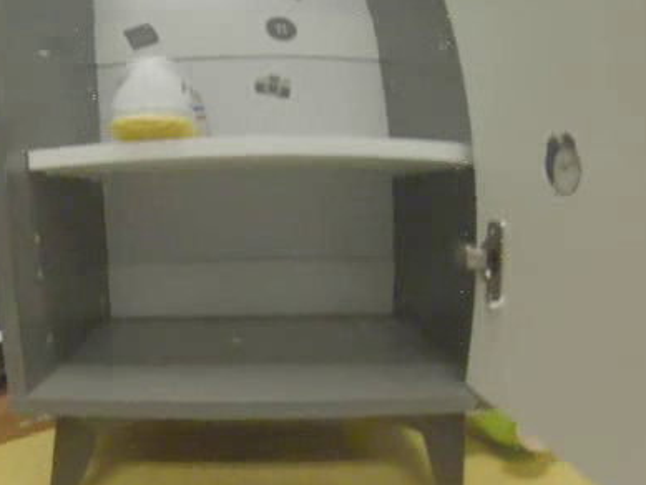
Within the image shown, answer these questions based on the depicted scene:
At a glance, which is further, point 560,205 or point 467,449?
point 467,449

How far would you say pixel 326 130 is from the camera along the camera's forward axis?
65.7 centimetres

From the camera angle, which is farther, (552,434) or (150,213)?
(150,213)

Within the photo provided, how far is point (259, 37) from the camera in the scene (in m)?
0.65

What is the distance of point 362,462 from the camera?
49.1cm

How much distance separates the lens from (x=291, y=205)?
63.6 cm

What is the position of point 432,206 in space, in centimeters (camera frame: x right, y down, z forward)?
(10.8, -4.3, 52.6)

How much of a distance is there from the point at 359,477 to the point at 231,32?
590mm

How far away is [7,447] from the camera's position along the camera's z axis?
445mm

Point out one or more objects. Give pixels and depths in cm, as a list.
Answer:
- cabinet (238, 110): 64.2 cm

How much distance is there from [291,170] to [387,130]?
14.0 centimetres

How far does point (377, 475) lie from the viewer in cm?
46.5

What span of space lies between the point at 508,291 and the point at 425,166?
15.9cm

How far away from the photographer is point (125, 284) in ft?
2.00

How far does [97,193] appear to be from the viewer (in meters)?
0.57

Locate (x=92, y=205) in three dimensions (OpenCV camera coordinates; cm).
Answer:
(-24.1, -5.3, 54.8)

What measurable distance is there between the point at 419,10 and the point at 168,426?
561 millimetres
